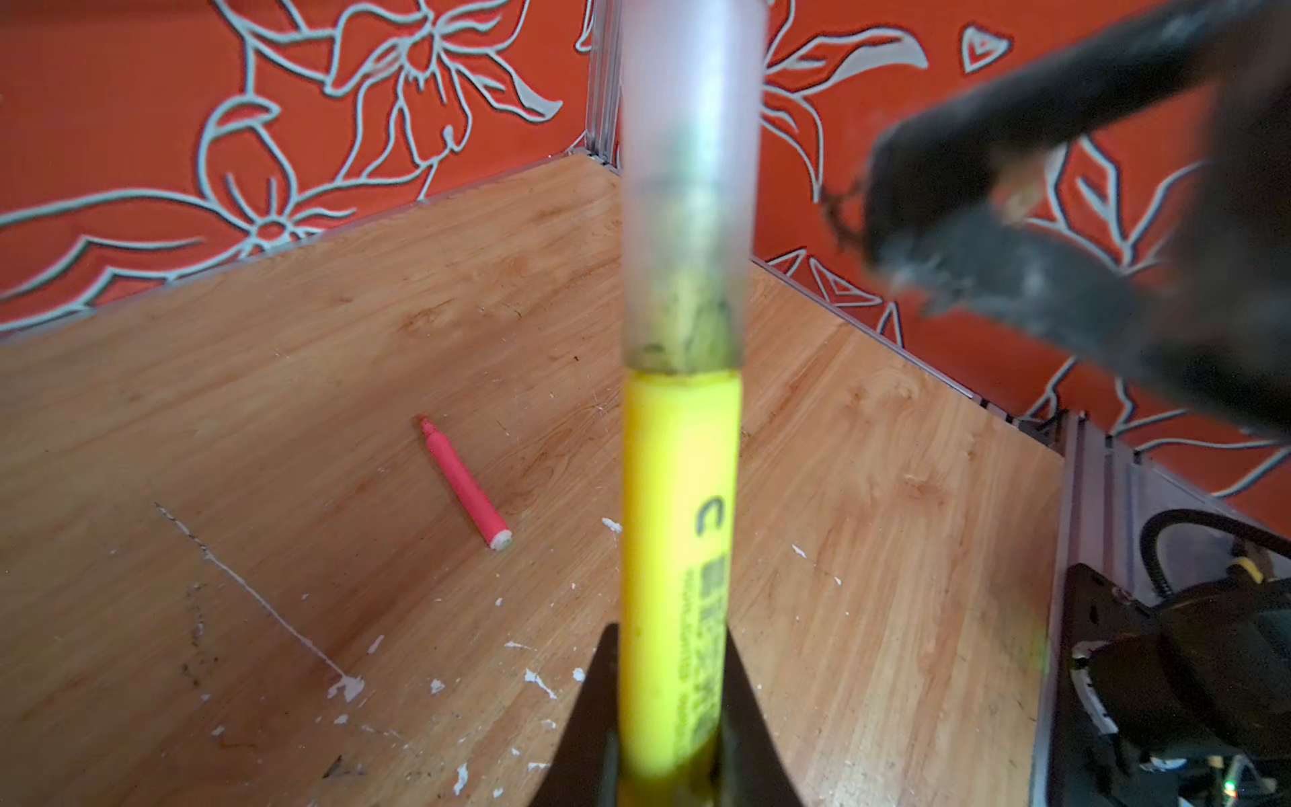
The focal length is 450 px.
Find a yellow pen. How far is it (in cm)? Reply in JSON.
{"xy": [692, 43], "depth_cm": 4.2}
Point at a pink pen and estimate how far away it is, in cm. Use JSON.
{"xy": [491, 525], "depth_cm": 30.5}
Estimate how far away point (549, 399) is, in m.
0.393
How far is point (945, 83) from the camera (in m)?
0.453
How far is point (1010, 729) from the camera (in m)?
0.300
